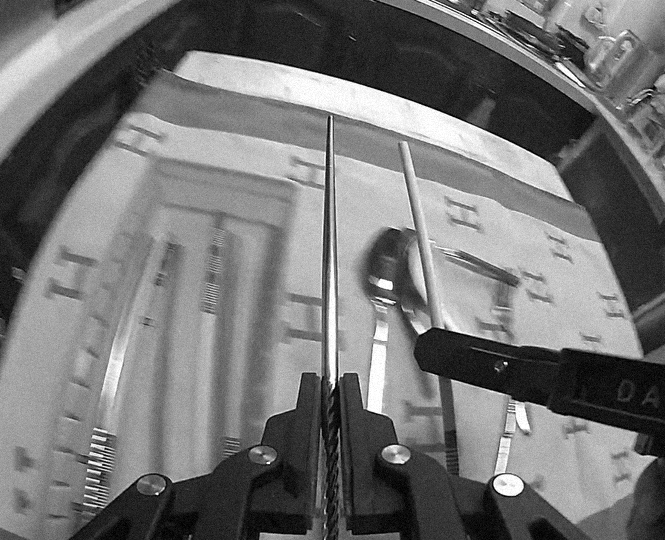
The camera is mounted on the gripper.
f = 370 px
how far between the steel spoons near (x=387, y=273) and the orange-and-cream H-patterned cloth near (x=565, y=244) approx. 32.9 cm
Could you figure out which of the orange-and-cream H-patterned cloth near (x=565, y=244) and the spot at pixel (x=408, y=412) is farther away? the orange-and-cream H-patterned cloth near (x=565, y=244)
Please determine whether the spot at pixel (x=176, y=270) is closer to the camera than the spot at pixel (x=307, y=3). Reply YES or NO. YES
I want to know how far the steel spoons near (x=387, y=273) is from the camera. approx. 28.2 cm
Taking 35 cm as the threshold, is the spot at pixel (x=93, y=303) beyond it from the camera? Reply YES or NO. NO
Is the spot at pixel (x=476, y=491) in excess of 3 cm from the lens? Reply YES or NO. YES
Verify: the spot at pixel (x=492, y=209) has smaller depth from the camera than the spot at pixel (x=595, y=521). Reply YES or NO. NO
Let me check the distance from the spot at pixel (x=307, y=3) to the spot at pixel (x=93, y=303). approx. 82.4 cm
